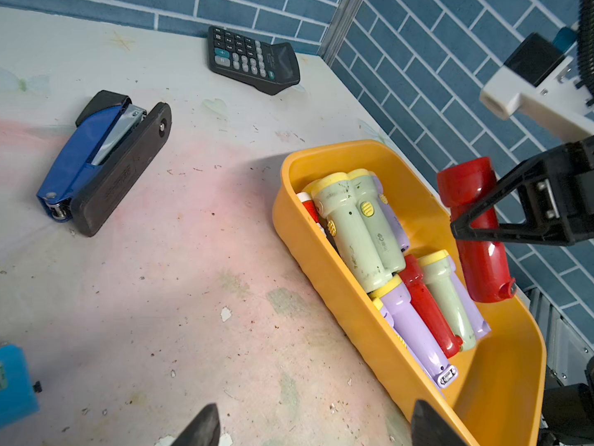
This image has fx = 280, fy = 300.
TCP to the blue-and-black stapler at (119, 137) along tool axis: 209 mm
TCP to the yellow tray at (491, 406) along tool axis: 144 mm
TCP to the red flashlight at (466, 180) along tool axis: 177 mm
